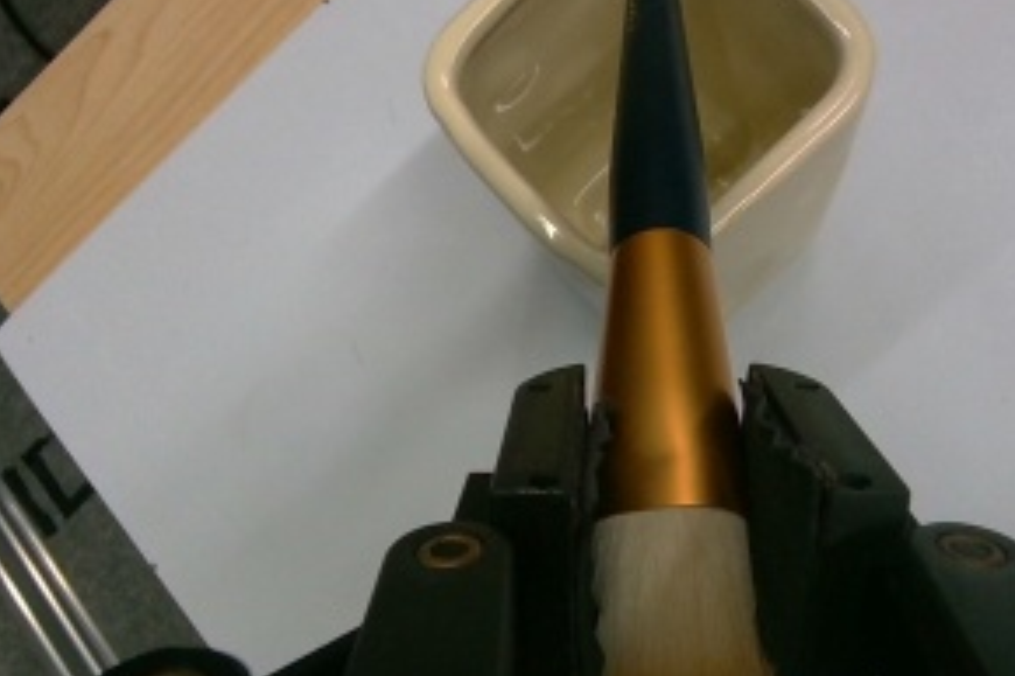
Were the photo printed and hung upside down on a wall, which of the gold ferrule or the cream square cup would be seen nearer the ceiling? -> the gold ferrule
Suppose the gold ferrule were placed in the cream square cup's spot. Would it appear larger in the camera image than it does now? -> no
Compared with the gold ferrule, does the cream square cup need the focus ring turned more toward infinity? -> yes
